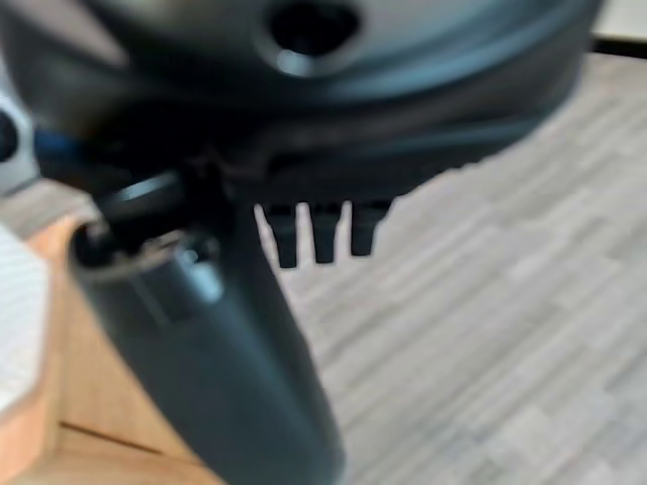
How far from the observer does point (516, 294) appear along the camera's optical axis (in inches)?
24.25

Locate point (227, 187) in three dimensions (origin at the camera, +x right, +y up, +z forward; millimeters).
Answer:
(-19, 13, 60)

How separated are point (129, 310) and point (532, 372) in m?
0.644

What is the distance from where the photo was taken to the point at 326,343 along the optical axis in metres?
0.674

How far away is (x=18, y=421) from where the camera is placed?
0.903ft

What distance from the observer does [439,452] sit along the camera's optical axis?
495 millimetres

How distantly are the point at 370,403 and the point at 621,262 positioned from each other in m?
0.562

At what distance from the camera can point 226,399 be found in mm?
67

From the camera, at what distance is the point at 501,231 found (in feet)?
2.341

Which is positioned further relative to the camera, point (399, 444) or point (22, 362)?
point (399, 444)

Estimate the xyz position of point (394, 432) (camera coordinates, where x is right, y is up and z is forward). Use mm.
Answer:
(125, -313, 531)

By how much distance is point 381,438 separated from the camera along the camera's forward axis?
1.743 ft

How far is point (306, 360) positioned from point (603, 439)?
605mm

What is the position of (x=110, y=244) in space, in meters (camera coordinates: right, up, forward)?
(-0.042, 0.002, 0.060)

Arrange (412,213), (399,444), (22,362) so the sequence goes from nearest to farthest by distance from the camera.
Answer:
1. (22,362)
2. (399,444)
3. (412,213)

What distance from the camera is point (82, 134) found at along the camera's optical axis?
50 millimetres

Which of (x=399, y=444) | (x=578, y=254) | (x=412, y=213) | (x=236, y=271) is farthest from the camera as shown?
(x=412, y=213)

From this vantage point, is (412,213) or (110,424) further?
(412,213)

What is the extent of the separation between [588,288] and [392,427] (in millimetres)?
457

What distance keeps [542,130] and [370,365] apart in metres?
0.823

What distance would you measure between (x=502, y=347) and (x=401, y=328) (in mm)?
183

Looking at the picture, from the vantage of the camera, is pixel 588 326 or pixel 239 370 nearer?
pixel 239 370

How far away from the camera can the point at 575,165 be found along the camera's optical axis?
30.35 inches
